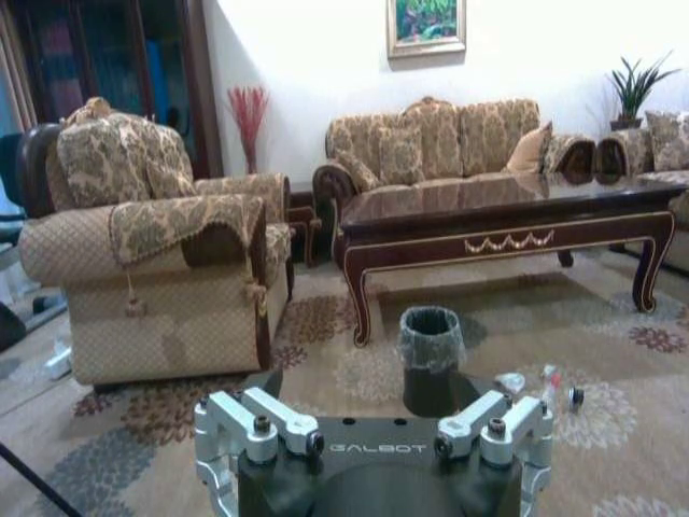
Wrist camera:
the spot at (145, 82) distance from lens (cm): 308.4
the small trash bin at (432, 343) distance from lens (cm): 123.6
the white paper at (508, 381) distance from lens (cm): 139.5
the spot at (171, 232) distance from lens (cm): 136.4
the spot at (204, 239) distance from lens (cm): 137.2
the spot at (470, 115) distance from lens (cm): 328.3
